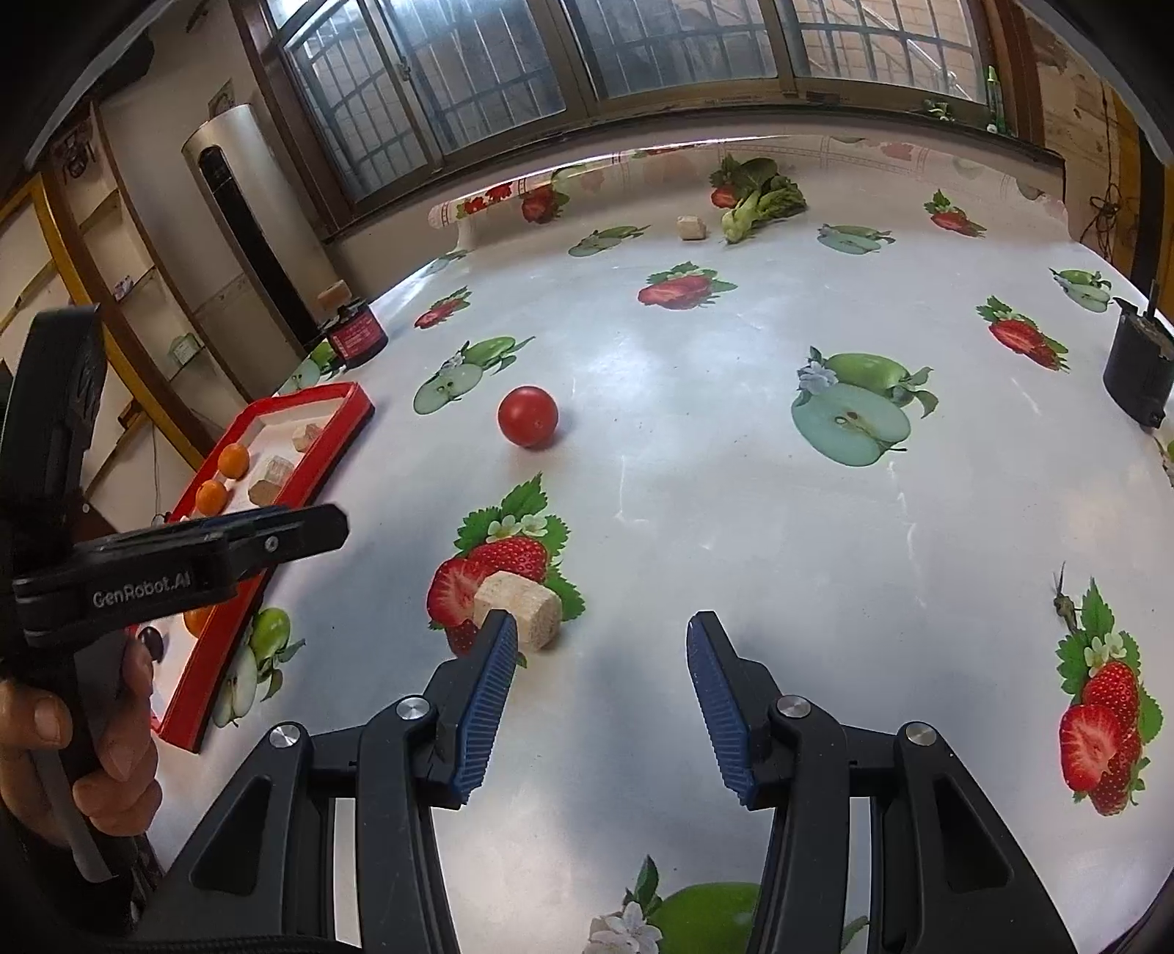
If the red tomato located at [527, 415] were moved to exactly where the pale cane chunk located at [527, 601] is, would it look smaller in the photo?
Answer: no
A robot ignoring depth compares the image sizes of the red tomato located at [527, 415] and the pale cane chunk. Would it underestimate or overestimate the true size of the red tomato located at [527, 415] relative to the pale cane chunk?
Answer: underestimate
